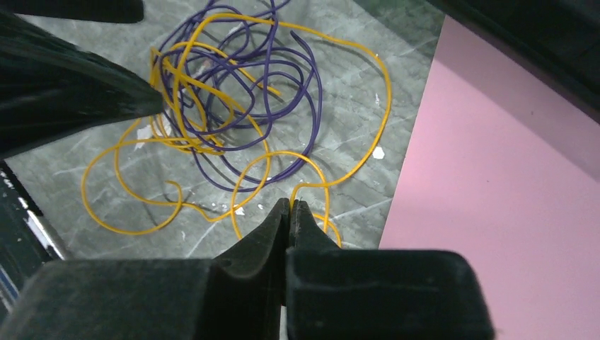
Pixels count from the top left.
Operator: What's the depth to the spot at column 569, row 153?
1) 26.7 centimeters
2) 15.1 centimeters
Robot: 2)
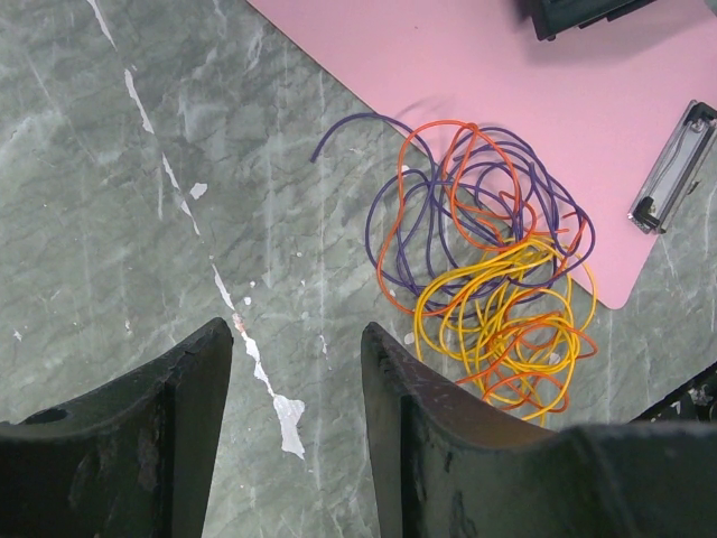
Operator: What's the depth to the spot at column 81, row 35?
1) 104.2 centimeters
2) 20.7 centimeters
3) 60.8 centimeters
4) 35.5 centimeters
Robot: 2)
